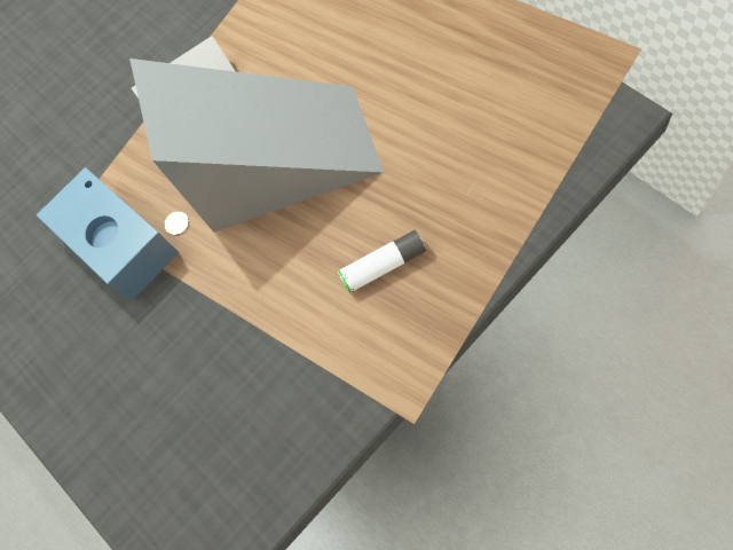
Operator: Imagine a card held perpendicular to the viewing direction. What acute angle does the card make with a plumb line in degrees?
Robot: 68
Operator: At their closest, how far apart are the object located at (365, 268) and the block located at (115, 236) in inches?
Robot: 5
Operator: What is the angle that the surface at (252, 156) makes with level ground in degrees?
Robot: 39
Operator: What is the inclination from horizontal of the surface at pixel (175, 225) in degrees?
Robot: 0
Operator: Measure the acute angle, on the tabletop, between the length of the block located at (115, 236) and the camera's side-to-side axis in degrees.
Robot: 42
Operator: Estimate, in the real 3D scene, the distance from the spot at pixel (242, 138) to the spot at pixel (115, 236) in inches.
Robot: 5
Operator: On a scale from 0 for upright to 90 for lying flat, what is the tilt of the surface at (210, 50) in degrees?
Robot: 50
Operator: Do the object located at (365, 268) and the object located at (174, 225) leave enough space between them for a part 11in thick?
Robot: No
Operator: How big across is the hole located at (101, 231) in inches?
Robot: 1
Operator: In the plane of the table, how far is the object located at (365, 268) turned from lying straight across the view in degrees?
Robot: 27
